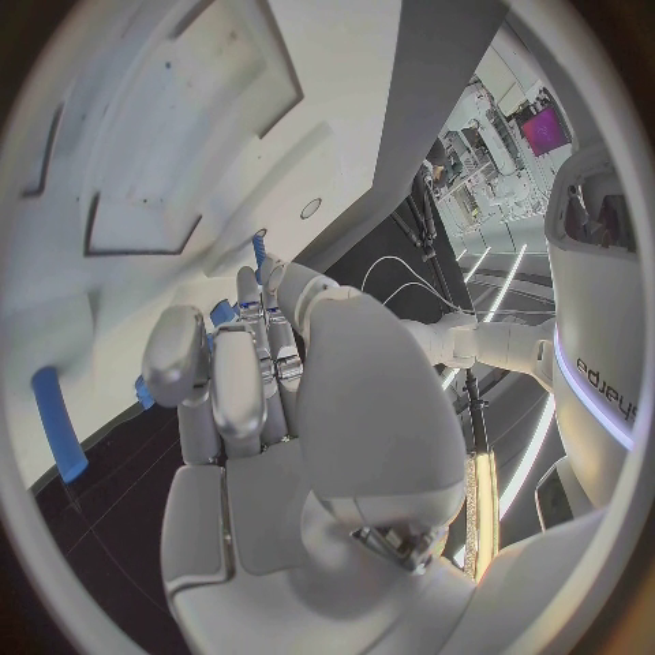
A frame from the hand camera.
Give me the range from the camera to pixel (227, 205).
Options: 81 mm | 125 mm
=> 81 mm
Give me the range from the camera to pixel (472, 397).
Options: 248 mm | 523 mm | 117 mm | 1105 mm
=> 523 mm
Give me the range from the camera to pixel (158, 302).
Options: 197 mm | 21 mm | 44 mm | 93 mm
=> 93 mm
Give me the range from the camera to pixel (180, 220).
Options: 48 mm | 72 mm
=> 48 mm
